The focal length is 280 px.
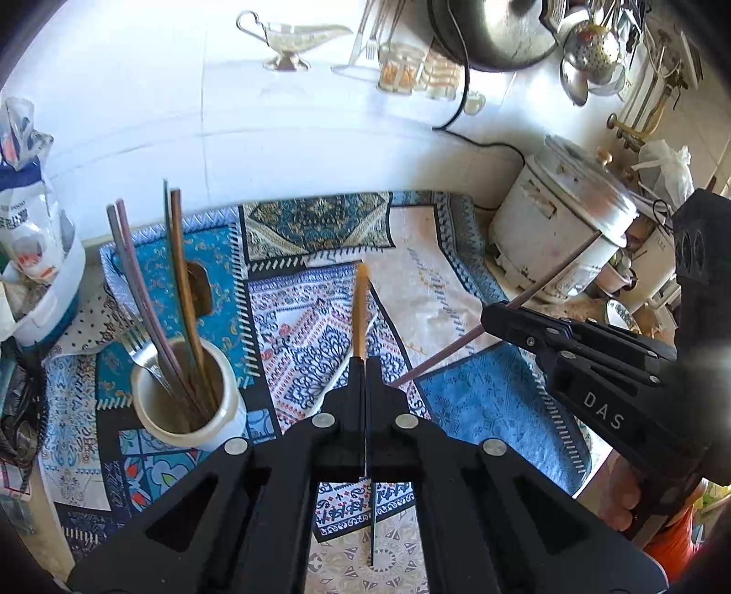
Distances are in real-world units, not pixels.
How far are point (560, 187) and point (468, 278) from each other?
0.23 m

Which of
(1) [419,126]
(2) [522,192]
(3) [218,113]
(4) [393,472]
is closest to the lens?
(4) [393,472]

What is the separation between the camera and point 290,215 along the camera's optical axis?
0.40 metres

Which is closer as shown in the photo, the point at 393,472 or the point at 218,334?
the point at 393,472

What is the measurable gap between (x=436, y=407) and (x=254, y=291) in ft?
0.89

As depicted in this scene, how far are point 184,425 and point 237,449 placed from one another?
0.21m

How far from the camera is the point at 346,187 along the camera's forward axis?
413 millimetres

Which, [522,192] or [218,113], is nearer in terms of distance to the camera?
[218,113]

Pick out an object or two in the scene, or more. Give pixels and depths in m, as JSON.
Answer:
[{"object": "patterned cloth", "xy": [434, 274], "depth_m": 0.450}, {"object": "white rice cooker", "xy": [562, 247], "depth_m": 0.373}, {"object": "dark chopstick", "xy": [373, 526], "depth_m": 0.210}, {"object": "orange-yellow chopstick", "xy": [360, 311], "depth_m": 0.132}, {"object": "white utensil cup", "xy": [183, 407], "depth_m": 0.199}, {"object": "white tiled wall", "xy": [229, 114], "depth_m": 0.255}]

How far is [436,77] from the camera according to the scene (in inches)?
11.60

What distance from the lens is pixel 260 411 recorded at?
0.26 meters

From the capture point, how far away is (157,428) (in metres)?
0.15

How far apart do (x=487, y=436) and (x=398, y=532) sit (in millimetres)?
161

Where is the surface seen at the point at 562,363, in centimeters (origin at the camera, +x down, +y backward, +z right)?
(2.7, -8.8, 7.7)

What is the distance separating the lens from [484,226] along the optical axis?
0.53 metres

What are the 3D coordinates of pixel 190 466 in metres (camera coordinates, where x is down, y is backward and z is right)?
(0.173, -0.201, -0.176)

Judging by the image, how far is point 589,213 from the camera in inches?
12.47

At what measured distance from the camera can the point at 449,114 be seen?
1.155 feet
